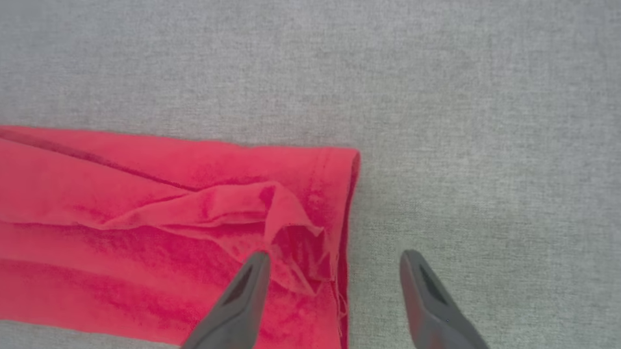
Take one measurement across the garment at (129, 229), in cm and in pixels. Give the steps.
Real span ≈ 11.0 cm
Opposite edges: (122, 335), (137, 136)
Apparent span = sqrt((137 - 122)^2 + (335 - 136)^2) = 200 px
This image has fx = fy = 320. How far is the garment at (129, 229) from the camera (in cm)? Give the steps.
Distance = focal length * real span / apparent span = 320 * 11.0 / 200 = 17.6 cm
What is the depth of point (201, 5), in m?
0.186
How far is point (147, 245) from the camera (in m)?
0.164
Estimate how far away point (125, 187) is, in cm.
15.7
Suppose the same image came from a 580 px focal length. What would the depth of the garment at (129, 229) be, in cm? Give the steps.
Distance = focal length * real span / apparent span = 580 * 11.0 / 200 = 31.9 cm
